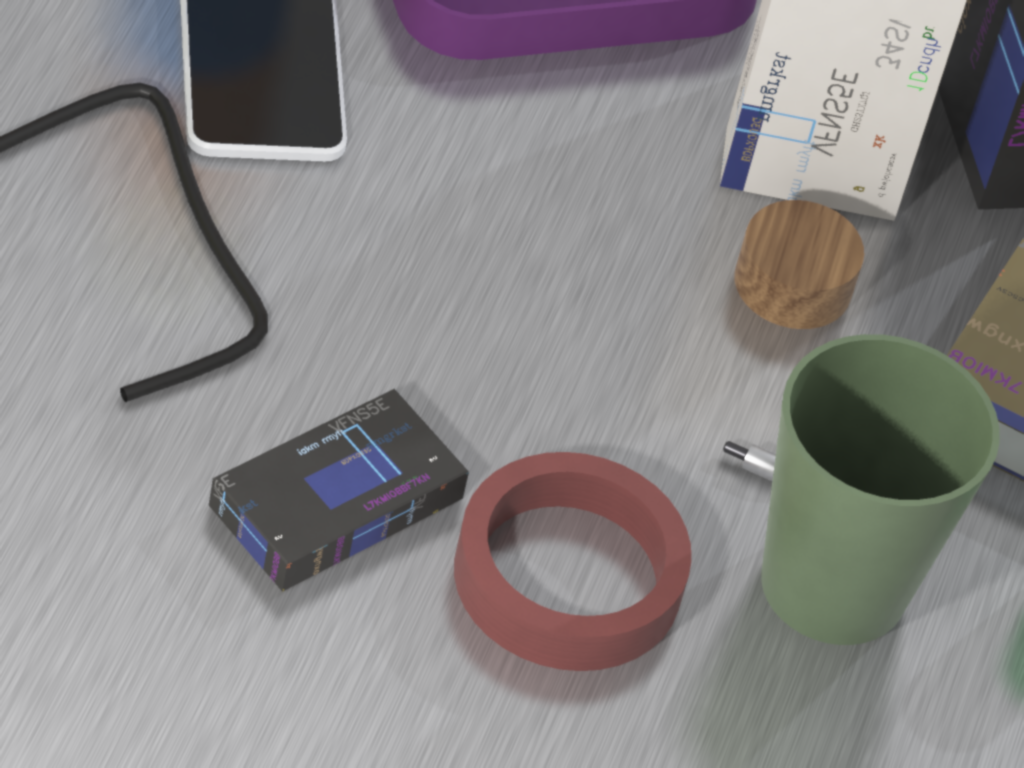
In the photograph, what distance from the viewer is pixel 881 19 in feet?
6.159

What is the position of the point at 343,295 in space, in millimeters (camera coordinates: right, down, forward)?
(-74, -39, 1892)

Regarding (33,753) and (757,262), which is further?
(757,262)

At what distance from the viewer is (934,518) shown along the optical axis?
5.676ft

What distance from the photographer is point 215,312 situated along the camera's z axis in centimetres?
187.4

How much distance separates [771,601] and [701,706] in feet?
0.209

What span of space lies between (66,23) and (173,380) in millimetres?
221

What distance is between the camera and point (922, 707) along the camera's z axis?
1.794m

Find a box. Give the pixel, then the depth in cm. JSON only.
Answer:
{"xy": [338, 489], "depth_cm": 179.5}

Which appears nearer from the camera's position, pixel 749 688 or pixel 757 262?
pixel 749 688

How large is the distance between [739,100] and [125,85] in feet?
0.916

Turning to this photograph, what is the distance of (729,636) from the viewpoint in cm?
180.2

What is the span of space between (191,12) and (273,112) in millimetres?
71

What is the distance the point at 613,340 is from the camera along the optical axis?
1.899 meters

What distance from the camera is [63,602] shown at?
176.1 cm

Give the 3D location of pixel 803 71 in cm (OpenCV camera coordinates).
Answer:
(13.0, -13.9, 190.7)

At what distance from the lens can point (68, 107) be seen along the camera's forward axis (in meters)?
1.930
